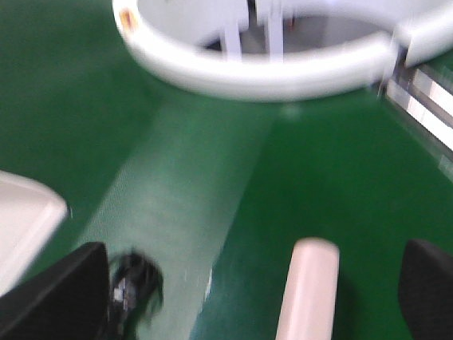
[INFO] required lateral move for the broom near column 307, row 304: right
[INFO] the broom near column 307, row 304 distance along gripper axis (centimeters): 14
